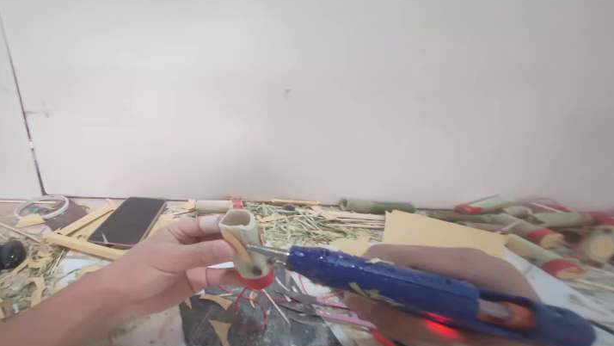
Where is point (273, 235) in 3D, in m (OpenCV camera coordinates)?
(-0.048, 0.123, 0.415)

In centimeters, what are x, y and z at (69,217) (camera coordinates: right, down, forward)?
(-36.7, 9.6, 33.3)

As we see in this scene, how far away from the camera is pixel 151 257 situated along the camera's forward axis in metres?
0.161

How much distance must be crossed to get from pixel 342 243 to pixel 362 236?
0.154 feet

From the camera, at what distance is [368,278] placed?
14.6cm

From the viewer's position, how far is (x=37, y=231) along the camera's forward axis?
287mm

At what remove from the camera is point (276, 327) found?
271mm

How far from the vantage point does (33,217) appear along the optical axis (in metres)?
0.299

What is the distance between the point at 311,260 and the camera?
0.150 metres

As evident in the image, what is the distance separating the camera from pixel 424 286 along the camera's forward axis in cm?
14.7

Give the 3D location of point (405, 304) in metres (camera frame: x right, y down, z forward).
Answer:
(0.040, 0.078, 0.148)

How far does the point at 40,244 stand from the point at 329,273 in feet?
1.249

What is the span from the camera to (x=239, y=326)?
257mm

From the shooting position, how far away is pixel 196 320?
24.5cm
